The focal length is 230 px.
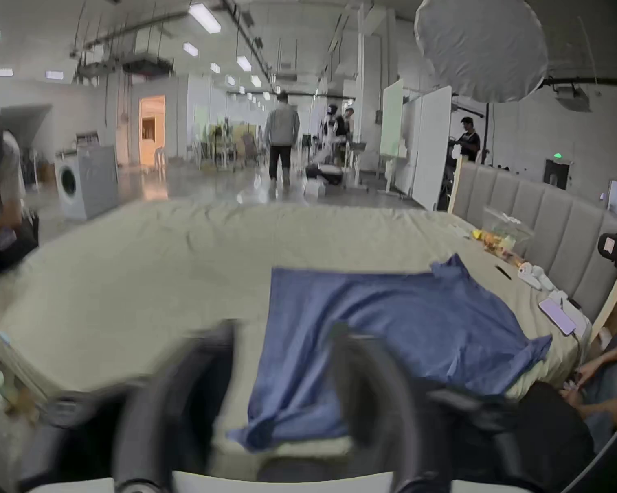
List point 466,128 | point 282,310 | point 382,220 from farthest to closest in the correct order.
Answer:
point 466,128 > point 382,220 > point 282,310

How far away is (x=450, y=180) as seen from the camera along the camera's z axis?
142.99 inches

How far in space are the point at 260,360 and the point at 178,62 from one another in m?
8.58

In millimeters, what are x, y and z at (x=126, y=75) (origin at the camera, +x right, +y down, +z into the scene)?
(-5645, -5303, 4336)

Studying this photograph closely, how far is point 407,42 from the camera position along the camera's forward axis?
177.43 inches

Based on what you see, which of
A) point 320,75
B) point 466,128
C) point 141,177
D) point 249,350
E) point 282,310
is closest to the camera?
point 249,350

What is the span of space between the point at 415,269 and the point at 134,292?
779mm

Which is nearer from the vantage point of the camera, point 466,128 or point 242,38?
point 466,128

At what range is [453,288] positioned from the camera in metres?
0.56

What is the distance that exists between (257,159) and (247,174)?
1.81 metres

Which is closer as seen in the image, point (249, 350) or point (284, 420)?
point (284, 420)

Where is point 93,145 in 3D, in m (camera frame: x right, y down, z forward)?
(-2.210, -0.994, 1.528)

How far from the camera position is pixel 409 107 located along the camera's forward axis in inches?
137.87

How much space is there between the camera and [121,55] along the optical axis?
3.63m

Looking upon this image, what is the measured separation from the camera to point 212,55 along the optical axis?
5283 millimetres

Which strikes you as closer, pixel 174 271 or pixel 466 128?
pixel 174 271

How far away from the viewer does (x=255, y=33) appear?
17.900 ft

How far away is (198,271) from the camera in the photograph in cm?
55.3

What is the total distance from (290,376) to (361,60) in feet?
22.79

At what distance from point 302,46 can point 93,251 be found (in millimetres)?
8753

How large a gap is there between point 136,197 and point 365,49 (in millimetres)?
6451

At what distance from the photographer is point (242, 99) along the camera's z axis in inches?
251.93

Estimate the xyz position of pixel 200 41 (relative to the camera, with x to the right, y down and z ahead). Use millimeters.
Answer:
(-3337, -6625, 4900)
